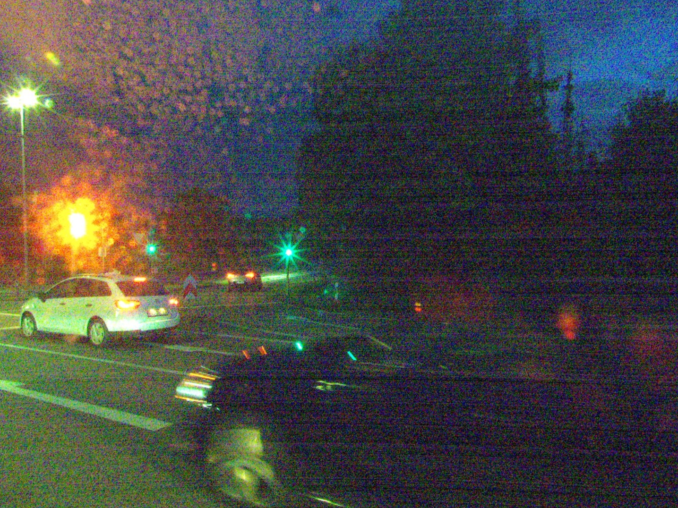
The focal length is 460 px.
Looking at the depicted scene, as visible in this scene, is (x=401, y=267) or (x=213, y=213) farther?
(x=213, y=213)

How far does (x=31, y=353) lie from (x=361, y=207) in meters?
18.0

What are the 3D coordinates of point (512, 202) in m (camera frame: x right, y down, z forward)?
(6.88, -1.97, 19.16)

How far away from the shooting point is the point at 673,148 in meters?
17.9

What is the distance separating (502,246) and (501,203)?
1702 mm

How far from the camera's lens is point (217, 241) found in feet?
219

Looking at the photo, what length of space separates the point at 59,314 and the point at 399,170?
18161 mm

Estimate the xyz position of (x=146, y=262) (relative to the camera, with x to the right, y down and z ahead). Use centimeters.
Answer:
(-2304, 93, 5389)

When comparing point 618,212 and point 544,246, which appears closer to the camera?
point 618,212

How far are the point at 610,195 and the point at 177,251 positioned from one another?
51708 millimetres

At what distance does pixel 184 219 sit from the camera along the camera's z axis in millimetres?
59045

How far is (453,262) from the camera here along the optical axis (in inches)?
783

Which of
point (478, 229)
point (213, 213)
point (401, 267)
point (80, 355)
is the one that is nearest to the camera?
point (80, 355)

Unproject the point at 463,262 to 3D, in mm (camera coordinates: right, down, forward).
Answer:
(4958, 345, 19130)

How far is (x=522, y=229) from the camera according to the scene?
675 inches

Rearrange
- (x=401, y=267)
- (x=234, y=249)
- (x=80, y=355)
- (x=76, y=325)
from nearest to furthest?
(x=80, y=355) < (x=76, y=325) < (x=401, y=267) < (x=234, y=249)

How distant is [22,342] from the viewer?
9.21 meters

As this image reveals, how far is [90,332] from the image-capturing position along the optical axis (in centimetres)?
899

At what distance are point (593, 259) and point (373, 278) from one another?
400 inches

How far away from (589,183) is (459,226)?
15.3 feet

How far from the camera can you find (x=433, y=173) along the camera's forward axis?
1860 centimetres

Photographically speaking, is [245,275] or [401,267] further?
[245,275]

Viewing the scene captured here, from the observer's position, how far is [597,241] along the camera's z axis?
52.9 feet
